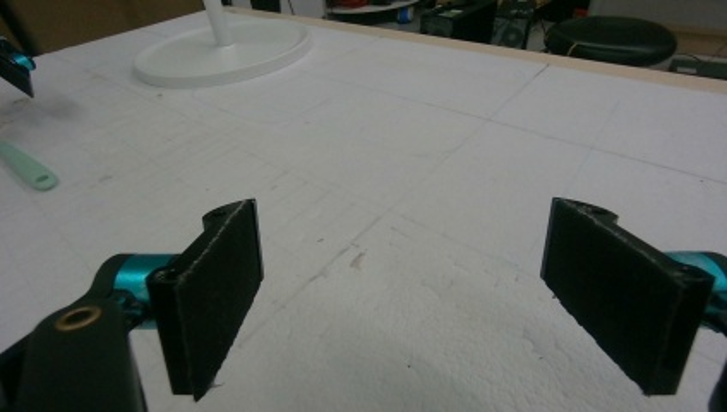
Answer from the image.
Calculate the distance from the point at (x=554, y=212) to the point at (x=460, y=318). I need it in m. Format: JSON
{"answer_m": 0.08}
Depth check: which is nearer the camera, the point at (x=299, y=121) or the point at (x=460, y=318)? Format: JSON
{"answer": "point at (x=460, y=318)"}
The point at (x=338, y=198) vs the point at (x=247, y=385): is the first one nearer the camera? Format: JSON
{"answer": false}
